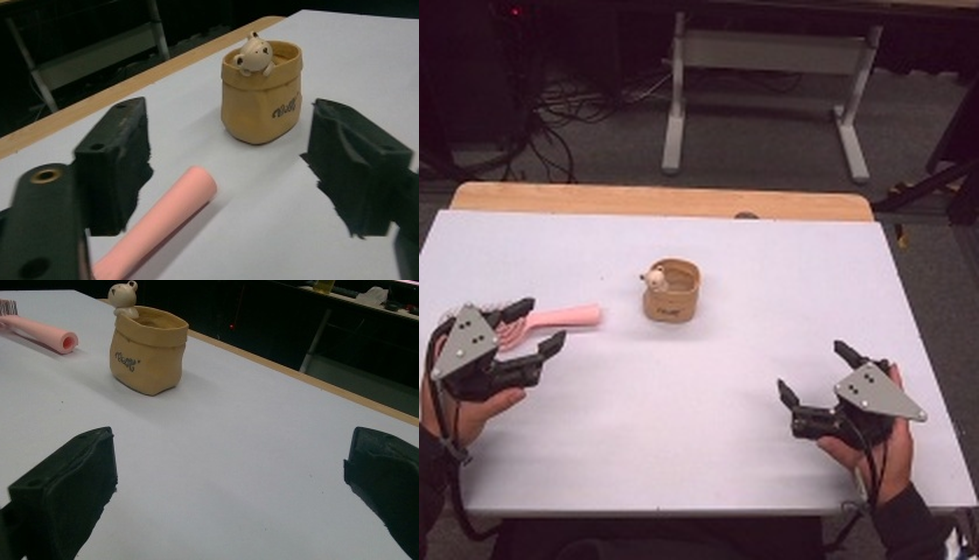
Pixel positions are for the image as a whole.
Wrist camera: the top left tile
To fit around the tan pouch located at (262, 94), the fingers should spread 3 in.
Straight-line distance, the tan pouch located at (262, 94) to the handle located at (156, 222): 5 in.
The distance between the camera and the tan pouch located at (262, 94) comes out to 10 in.
